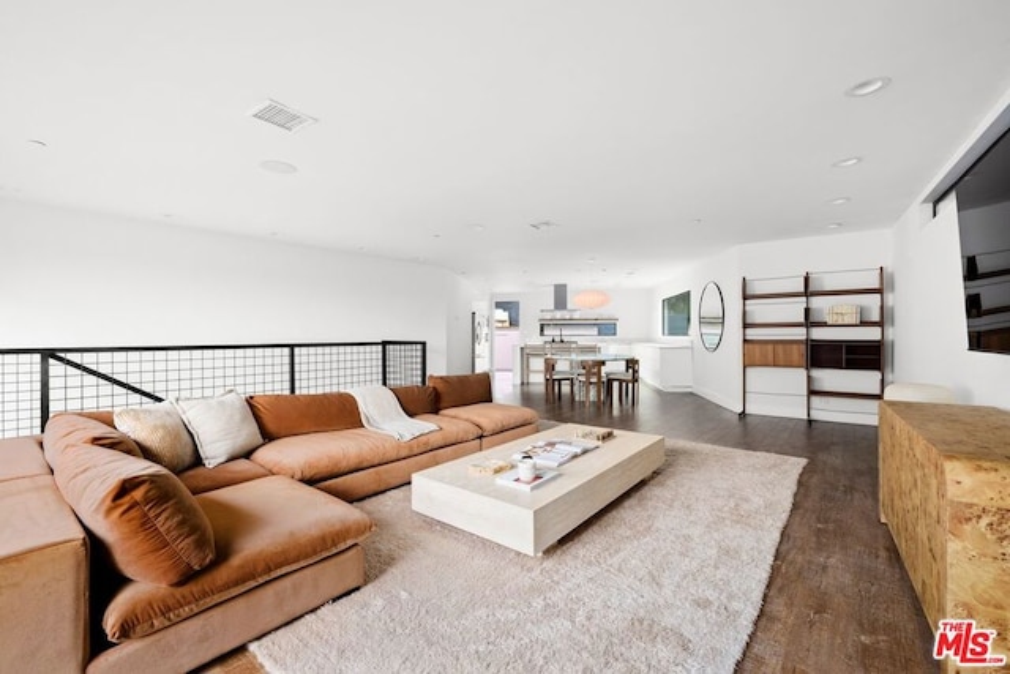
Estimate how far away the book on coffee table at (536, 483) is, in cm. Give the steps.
Opposite edges: (496, 478), (555, 478)
Actual span ≈ 34.3 cm
Span in the image = 555 - 496 = 59 px
Focal length ≈ 430 px
Distance from the camera = focal length × actual span / span in the image = 430 × 34.3 / 59 = 250.0 cm
